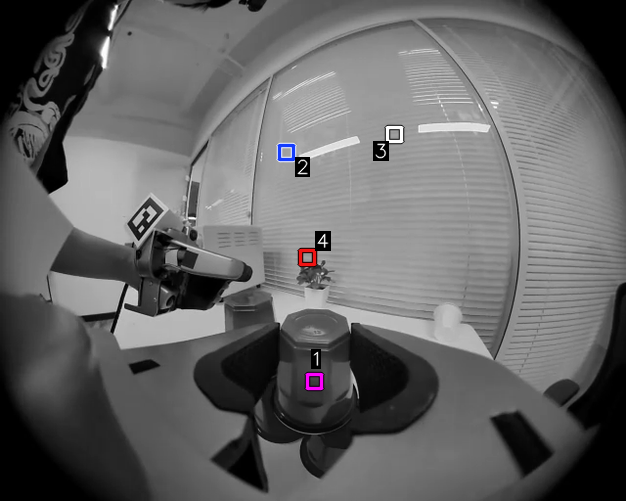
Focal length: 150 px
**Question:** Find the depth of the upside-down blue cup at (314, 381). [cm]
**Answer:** 7.4 centimeters

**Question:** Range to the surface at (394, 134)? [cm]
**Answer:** 38.6 centimeters

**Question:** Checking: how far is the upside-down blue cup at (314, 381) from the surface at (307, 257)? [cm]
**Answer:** 51.7 centimeters

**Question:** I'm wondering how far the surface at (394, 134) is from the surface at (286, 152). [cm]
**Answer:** 49.0 centimeters

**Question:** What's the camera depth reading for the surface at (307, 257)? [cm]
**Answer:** 58.8 centimeters

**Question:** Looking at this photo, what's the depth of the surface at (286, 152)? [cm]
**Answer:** 64.1 centimeters

